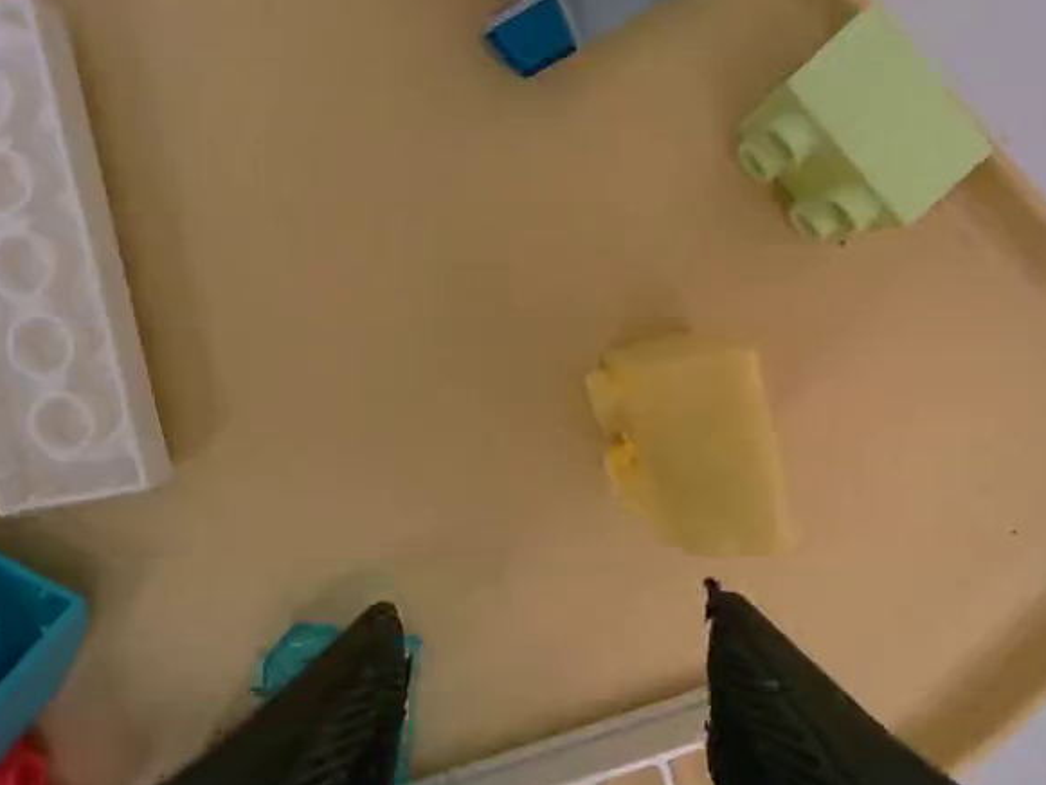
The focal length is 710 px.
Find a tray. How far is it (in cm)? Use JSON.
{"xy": [387, 240], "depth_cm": 14.9}
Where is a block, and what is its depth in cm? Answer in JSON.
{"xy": [865, 135], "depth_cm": 11.7}
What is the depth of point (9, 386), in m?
0.140
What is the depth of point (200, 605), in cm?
15.7
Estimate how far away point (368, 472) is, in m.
0.154
